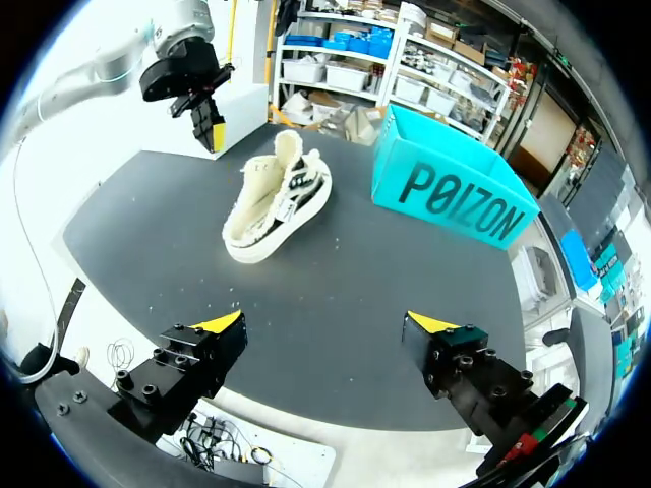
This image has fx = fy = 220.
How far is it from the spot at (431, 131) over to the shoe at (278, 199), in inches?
About 20.1 in
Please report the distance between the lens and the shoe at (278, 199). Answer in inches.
About 11.6 in
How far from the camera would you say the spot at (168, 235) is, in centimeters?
About 31.2 cm
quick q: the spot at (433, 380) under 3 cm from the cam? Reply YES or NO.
NO
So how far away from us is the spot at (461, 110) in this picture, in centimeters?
About 159.6 cm
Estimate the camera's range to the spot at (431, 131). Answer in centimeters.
About 51.6 cm
